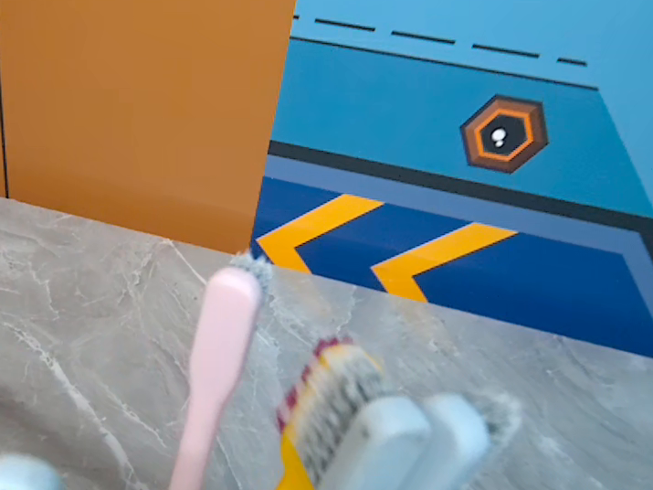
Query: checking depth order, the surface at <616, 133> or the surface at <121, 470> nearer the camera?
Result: surface at <121, 470>
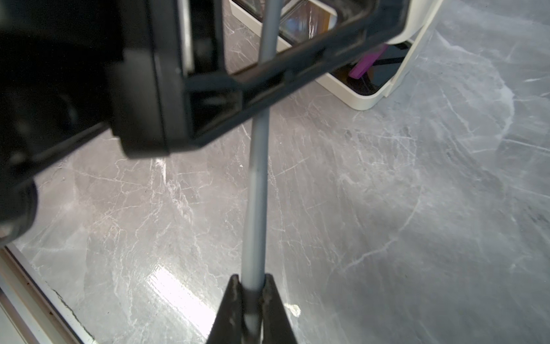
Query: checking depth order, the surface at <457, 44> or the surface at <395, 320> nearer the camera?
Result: surface at <395, 320>
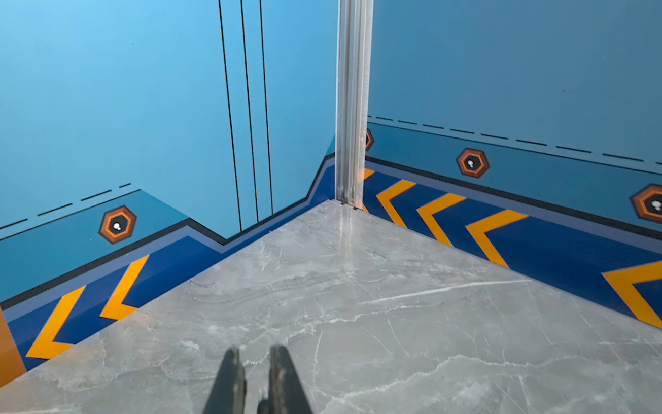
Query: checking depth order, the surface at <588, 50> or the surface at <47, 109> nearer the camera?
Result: surface at <47, 109>
